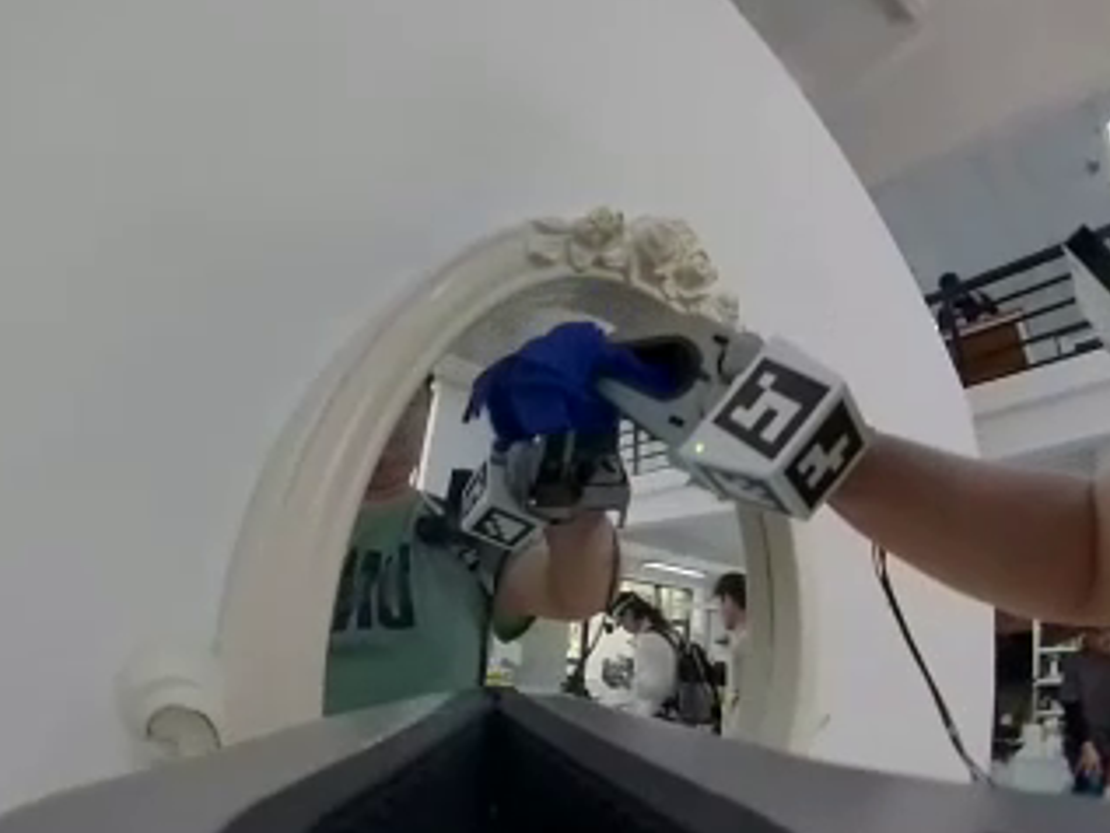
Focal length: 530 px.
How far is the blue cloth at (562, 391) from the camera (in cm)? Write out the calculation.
Actual size ≈ 12.0 cm
Endpoints: (496, 440), (621, 350)
Size in pixels = √((621 − 496)² + (440 − 350)²) = 154 px
Depth = focal length × actual size / size in pixels = 530 × 12.0 / 154 = 41.3 cm
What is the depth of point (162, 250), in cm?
27.5
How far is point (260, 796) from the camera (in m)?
0.06
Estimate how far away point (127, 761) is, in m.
0.21
